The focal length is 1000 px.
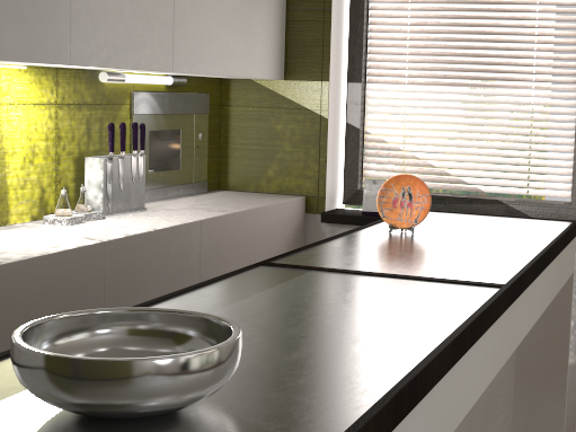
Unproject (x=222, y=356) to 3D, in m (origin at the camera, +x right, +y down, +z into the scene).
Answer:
(-0.09, 0.19, 1.36)

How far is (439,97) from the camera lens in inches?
186

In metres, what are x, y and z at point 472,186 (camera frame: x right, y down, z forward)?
(0.88, -0.14, 4.69)

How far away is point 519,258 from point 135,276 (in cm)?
132

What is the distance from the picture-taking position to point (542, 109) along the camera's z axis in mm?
4519

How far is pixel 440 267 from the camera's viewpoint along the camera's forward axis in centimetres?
262

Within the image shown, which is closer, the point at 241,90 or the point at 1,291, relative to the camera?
the point at 1,291

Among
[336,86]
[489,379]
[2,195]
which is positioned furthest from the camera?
[336,86]

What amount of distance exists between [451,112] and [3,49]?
2372 mm

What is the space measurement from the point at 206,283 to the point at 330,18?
2.61 metres

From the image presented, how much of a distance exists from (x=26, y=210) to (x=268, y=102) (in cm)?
156

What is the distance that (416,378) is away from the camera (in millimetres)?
1592

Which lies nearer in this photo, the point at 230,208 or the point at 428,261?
the point at 428,261

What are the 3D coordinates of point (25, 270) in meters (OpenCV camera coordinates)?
(-0.73, 0.15, 2.88)

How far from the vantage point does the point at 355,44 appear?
15.8 feet

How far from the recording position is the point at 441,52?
4.69m

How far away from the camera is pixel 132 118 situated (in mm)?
4192

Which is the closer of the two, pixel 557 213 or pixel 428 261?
pixel 428 261

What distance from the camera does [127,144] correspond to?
4.19 metres

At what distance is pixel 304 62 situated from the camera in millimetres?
4741

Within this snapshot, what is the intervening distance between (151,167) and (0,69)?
103 centimetres

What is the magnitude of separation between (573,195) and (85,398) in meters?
3.55

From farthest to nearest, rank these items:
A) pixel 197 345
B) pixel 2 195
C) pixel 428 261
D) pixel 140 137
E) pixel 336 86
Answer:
1. pixel 336 86
2. pixel 140 137
3. pixel 2 195
4. pixel 428 261
5. pixel 197 345
